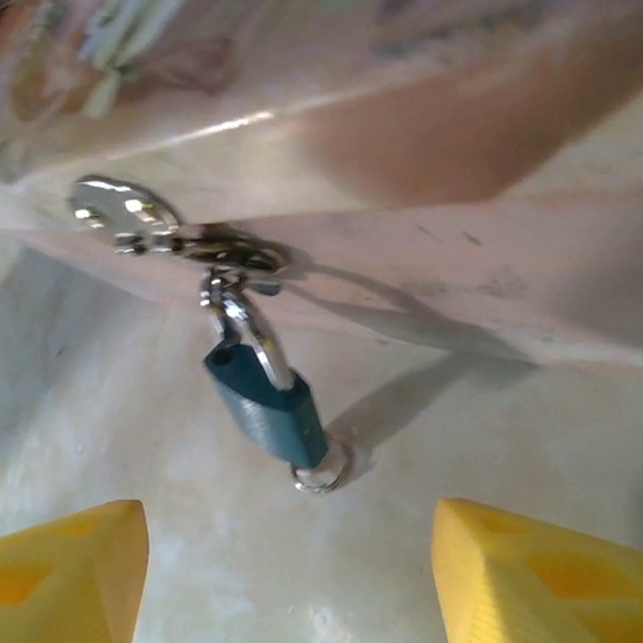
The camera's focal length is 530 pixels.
Operator: Scrolling through this picture from its lower end, which of the padlock at (267, 409) or the clasp at (233, 252) do you come across first?
Robot: the padlock
Operator: With y measured upward from the image's bottom edge, which of the clasp at (233, 252) or the padlock at (267, 409) comes first when sorting by y ascending?
Robot: the padlock
